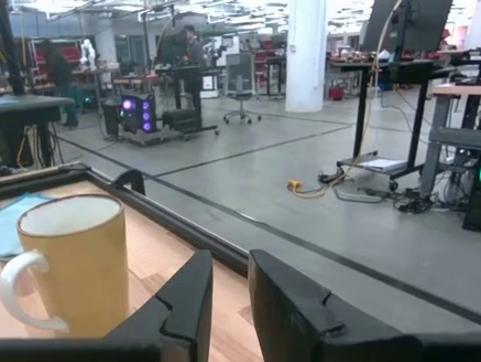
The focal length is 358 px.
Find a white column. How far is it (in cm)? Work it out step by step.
Pixel: (306, 55)
Edges: (286, 55), (325, 56)
Span in the image = sqrt((325 - 286)^2 + (56 - 55)^2) = 39 px
Real span: about 53.4 cm
Depth = focal length * real span / span in the image = 358 * 53.4 / 39 = 490.2 cm
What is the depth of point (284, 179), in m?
3.25
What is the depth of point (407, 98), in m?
4.39
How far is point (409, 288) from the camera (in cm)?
170.7
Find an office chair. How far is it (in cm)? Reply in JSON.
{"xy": [240, 93], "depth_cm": 504.0}
